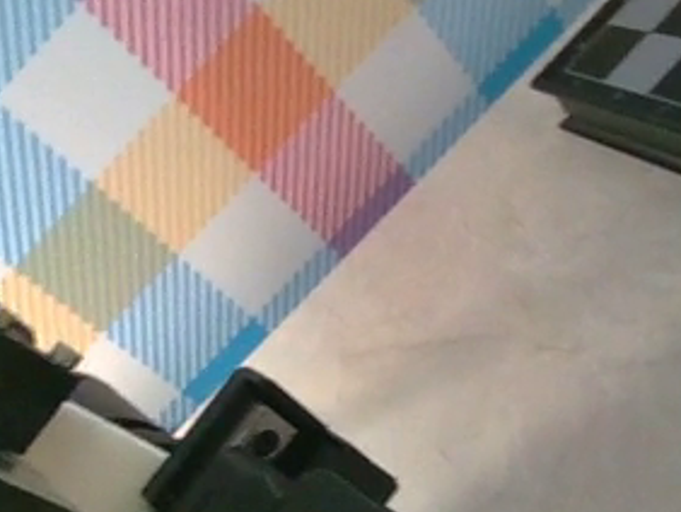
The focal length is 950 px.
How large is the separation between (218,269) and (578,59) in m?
0.318

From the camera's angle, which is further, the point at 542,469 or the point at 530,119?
the point at 530,119

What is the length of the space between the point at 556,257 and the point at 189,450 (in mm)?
425

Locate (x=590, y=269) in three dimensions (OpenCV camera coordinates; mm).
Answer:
(144, 8, 550)

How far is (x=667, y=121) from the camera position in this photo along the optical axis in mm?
524

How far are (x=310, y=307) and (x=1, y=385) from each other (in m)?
0.577

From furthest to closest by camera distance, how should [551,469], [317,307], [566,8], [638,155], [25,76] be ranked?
[566,8] → [317,307] → [25,76] → [638,155] → [551,469]

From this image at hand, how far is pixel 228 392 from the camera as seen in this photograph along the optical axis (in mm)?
188

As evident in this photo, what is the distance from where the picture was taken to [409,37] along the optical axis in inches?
29.77

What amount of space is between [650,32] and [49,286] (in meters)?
0.454

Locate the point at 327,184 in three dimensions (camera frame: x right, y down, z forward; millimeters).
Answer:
(-10, -55, 774)

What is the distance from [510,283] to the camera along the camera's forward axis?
58.7cm

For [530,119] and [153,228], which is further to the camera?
[153,228]

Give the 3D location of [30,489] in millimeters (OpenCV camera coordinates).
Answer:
(-47, 35, 140)

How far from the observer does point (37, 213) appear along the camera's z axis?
697 mm

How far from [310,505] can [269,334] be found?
0.580 metres

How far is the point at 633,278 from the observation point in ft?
1.716

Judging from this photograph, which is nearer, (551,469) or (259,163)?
(551,469)

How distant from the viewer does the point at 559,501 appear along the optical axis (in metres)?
0.459

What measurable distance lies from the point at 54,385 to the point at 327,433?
6.3 centimetres

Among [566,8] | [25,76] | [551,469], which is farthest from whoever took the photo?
[566,8]

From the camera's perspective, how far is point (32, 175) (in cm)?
68.6

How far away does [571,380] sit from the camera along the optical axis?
19.90 inches
